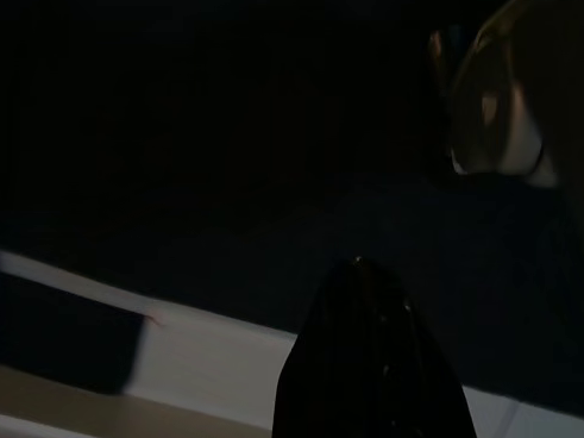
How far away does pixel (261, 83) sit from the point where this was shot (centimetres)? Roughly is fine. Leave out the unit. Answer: 49
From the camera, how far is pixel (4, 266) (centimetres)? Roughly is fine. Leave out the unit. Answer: 53
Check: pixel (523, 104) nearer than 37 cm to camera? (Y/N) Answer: Y
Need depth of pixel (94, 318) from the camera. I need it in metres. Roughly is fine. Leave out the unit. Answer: 0.55
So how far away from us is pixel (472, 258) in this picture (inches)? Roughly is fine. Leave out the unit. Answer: 20
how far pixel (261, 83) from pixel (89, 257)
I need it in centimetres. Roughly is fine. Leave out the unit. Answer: 26
